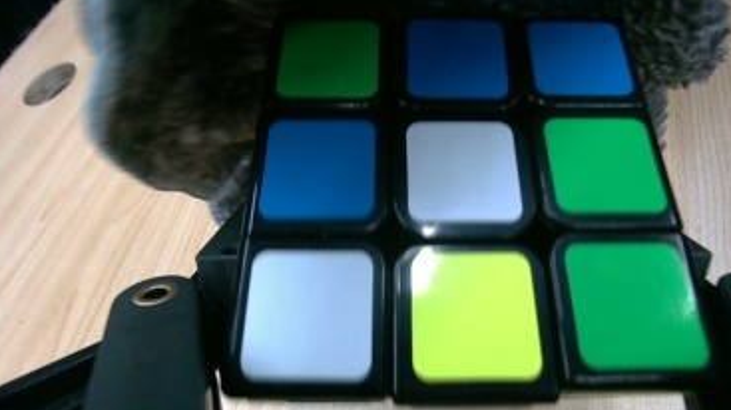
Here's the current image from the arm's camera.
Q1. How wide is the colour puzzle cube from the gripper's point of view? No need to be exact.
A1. 0.07 m

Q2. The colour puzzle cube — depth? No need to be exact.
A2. 0.07 m

